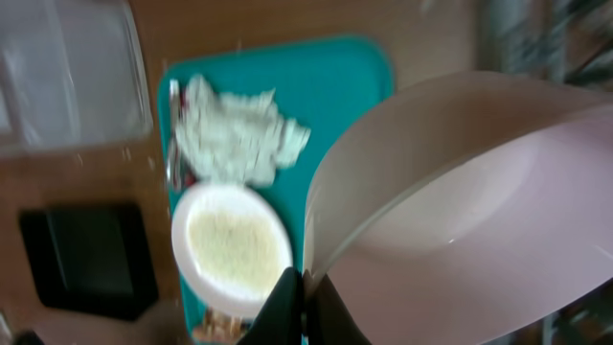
Camera-to-spot at column 213, row 93 range?
a) 15.0 in
b) 28.8 in
c) 55.1 in
d) 7.8 in
-> a
depth of the spot at column 376, row 54
a) 12.1 in
b) 21.6 in
-> a
From where the camera sits, does the spot at column 253, row 223 lie nearer than the spot at column 40, row 122?
a) No
b) Yes
-> b
Please determine whether the spot at column 235, row 104 is closer to the camera than the spot at column 23, row 205.
a) Yes
b) No
-> a
need distance the spot at column 40, row 122 to the spot at column 23, row 205
a) 4.1 in
b) 7.9 in
-> b
Depth estimate for the spot at column 168, row 41, please.
a) 16.3 in
b) 24.8 in
-> a
What is the distance between the spot at column 213, row 93 and the spot at column 168, row 41, measured point to point?
a) 4.3 in
b) 15.4 in
c) 29.1 in
d) 8.2 in
-> a
how far apart the spot at column 376, row 54 and the spot at column 253, row 223
a) 6.0 in
b) 9.6 in
-> b
